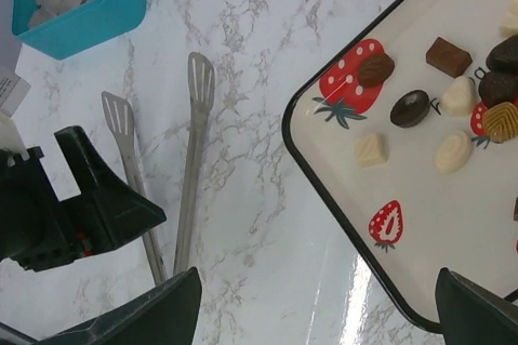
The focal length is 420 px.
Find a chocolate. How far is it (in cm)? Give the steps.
Location: (449, 58)
Opposite edges: (429, 47), (466, 68)
Apparent size = sqrt((466 - 429)**2 + (68 - 47)**2) = 43 px
Real size ~ 3.6 cm
Distance from the camera = focal length * real size / apparent size = 420 * 3.6 / 43 = 35.2 cm
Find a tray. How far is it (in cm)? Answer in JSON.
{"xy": [456, 226], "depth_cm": 34.4}
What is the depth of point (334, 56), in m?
0.401
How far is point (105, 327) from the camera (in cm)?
9.4
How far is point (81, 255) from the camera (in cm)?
33.5
